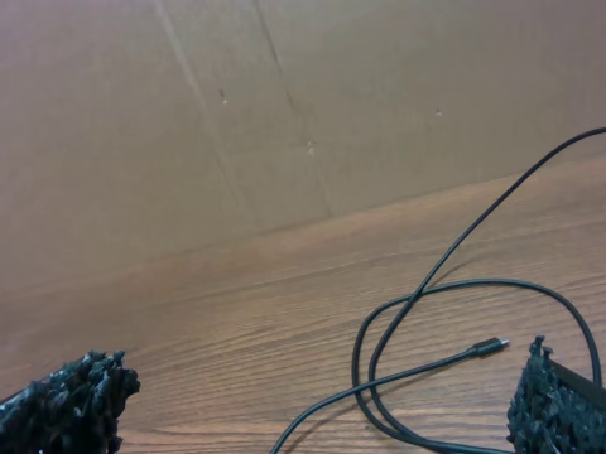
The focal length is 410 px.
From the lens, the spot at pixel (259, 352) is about 42.2 cm away.
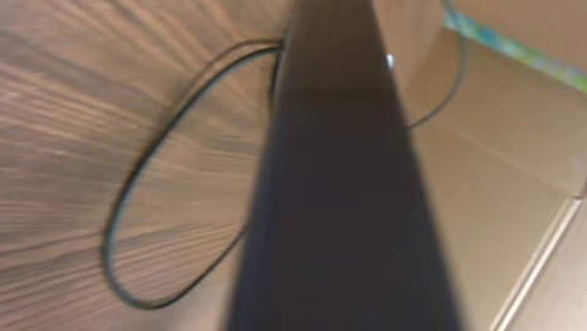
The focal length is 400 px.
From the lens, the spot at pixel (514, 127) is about 88.5 cm away.
